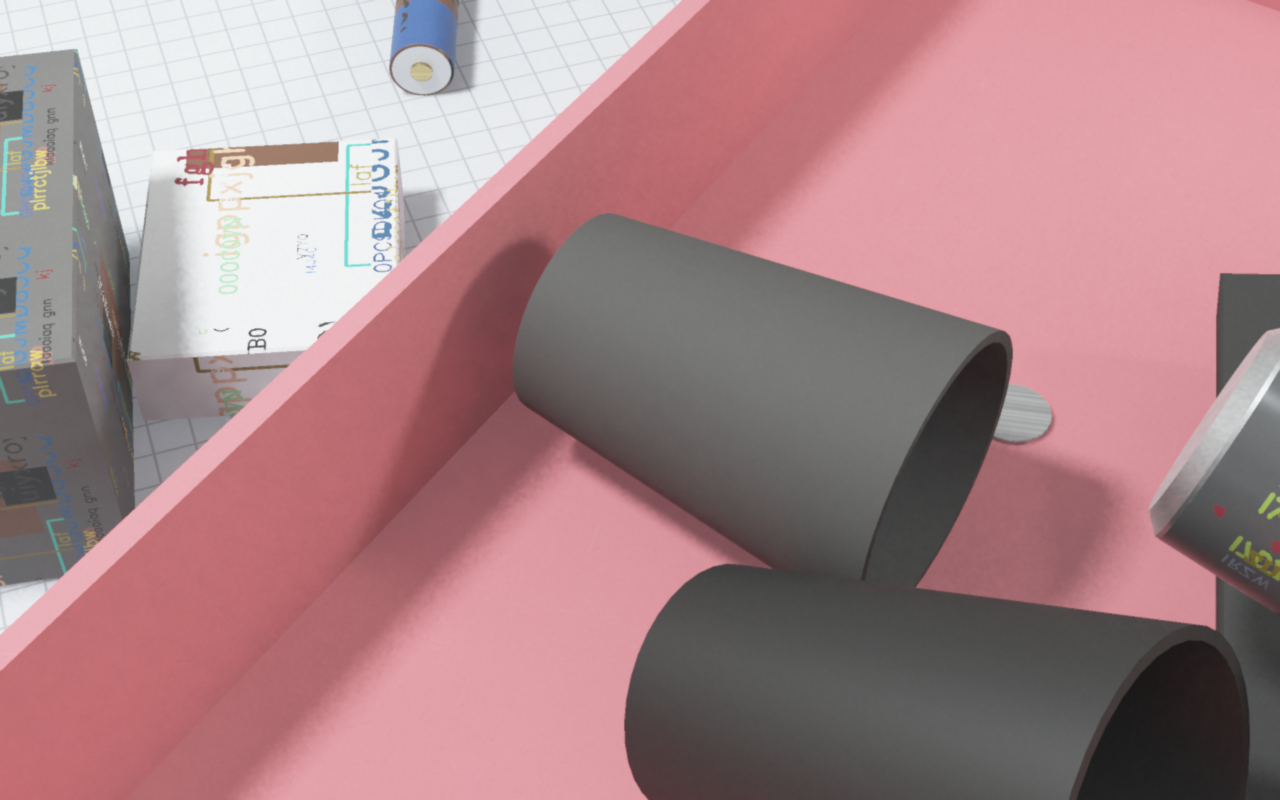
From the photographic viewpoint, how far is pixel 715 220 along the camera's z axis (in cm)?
59.7

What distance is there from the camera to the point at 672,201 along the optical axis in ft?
1.929

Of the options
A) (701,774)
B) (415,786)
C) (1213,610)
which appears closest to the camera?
(701,774)

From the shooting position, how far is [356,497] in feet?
1.624

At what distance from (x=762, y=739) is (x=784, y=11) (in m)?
0.278

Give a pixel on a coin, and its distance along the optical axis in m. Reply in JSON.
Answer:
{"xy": [1023, 417], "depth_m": 0.540}

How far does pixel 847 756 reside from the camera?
0.381 metres

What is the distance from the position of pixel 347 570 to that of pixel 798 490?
0.126m

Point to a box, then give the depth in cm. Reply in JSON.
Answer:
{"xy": [254, 264], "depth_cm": 55.0}

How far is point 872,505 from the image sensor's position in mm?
441

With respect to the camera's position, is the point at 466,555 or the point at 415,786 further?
the point at 466,555

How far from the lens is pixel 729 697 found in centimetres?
40.6

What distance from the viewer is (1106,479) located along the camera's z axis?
0.527 m

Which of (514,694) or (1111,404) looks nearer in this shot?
(514,694)

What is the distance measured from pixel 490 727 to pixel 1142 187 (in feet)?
0.904

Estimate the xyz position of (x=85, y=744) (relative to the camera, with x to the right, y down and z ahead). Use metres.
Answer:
(-0.123, 0.076, 0.435)

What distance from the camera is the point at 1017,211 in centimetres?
60.1

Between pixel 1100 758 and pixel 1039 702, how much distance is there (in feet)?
0.235

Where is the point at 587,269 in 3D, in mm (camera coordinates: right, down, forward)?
(-13, -32, 485)
